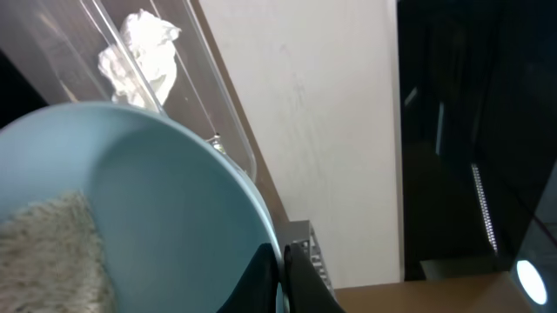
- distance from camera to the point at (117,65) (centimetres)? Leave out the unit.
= 26.2
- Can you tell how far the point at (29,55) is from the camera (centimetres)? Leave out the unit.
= 20.9
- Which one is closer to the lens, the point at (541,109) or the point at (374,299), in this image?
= point at (541,109)
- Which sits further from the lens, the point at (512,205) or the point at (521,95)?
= point at (512,205)
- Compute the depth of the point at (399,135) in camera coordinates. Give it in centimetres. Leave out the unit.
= 73.5
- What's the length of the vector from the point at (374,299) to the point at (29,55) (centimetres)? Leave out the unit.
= 131.2
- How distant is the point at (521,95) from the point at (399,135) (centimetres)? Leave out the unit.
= 34.3
